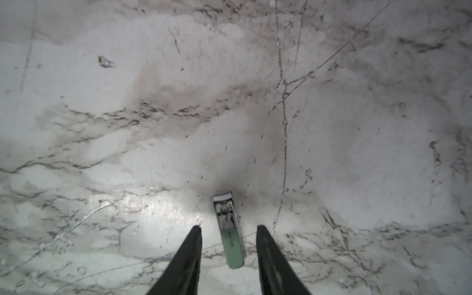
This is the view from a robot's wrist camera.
### What is the depth gap between the gripper fingertips and the small silver-and-mint metal nail clipper at pixel (x=228, y=231), along the approach direction only (centimeters)?
0.8 centimeters

### sideways offset the small silver-and-mint metal nail clipper at pixel (x=228, y=231) vs gripper
Answer in centimeters.
left 0.2 centimeters

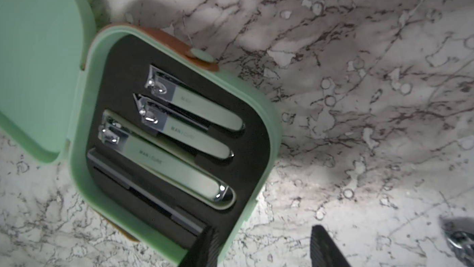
### What is the depth gap between the gripper fingertips and the lid at pixel (x=20, y=48), along the approach direction only (centimeters)?
8.6 centimeters

### sideways offset the lid at pixel (x=20, y=48) vs gripper
Answer in centimeters.
left 16.3 centimeters

